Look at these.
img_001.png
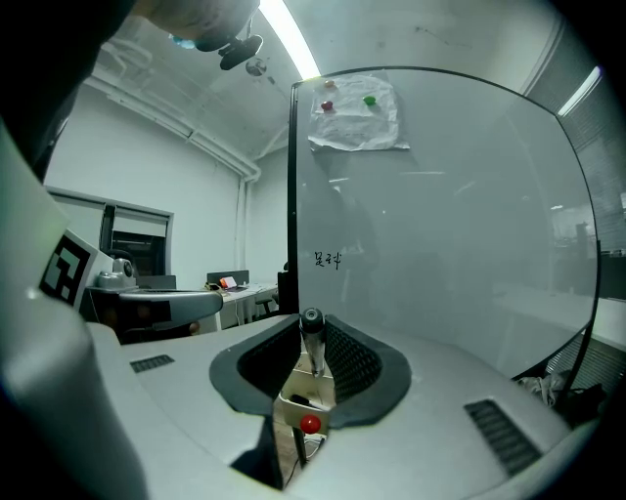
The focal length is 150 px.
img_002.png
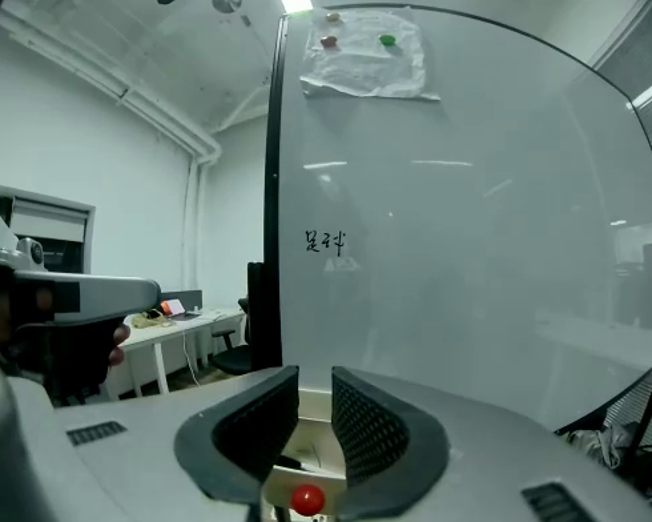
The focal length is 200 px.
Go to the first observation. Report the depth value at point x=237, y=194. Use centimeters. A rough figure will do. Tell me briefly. The distance between the lens and point x=237, y=194 is 246 cm.
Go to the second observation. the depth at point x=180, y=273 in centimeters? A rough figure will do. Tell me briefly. Point x=180, y=273 appears at a camera distance of 204 cm.
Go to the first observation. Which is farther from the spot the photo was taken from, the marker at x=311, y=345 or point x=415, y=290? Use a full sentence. In terms of distance to the camera, between the marker at x=311, y=345 and point x=415, y=290 the larger belongs to point x=415, y=290.
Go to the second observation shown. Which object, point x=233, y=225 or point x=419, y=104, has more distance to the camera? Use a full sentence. Seen from the camera, of point x=233, y=225 and point x=419, y=104 the further one is point x=233, y=225.
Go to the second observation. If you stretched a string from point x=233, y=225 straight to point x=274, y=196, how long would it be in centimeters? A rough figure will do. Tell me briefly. The estimated distance from point x=274, y=196 to point x=233, y=225 is 235 cm.
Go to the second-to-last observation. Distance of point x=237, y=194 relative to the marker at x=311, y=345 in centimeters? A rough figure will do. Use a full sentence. A straight line from the marker at x=311, y=345 to point x=237, y=194 would be 293 cm long.
